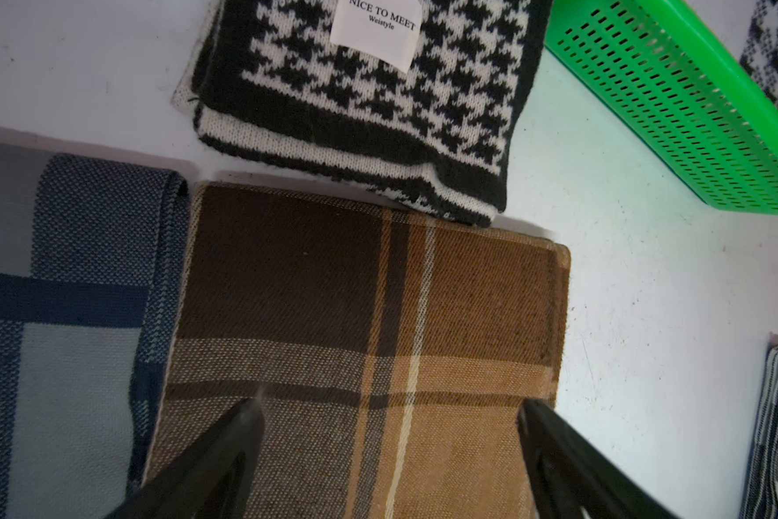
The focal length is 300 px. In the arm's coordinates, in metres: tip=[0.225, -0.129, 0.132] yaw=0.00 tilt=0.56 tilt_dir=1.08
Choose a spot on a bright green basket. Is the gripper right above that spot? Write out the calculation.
Bright green basket: at (632, 40)
Where the gripper would land: (345, 340)
Gap right in the image ≈ 0.195 m
Gap up in the image ≈ 0.189 m
Image right, in the arm's axes = (cos(yaw), sin(yaw)) = (cos(0.00), sin(0.00)) = (1.000, 0.000)
Image up, in the arm's axes = (-sin(yaw), cos(yaw)) = (0.000, 1.000)
Move = gap right × image right + gap up × image up = 0.195 × (1.000, 0.000) + 0.189 × (0.000, 1.000) = (0.195, 0.189) m
New position = tip + move = (0.225, -0.129) + (0.195, 0.189) = (0.420, 0.060) m
Distance to move = √(0.195² + 0.189²) = 0.272 m
Lined up (within 0.02 m)? 0.272 ≥ 0.02, so no
